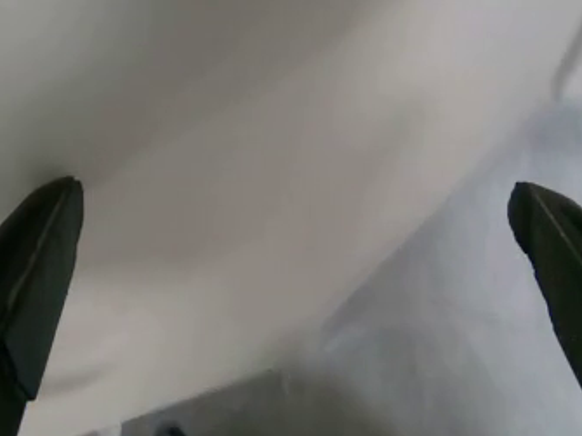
[request] Tell me the distance from the viewpoint to pixel (457, 254). Roughly is fine.
[reply] 27 inches
[request] how far apart pixel (351, 334) and pixel (421, 336)
Roughly is fine.
[reply] 3 inches
[request] How far away from the viewer does pixel (511, 379) sit? Roughly is fine.
[reply] 26 inches
[request] quick q: pixel (421, 336) under 50 inches from the cam?
[reply] yes
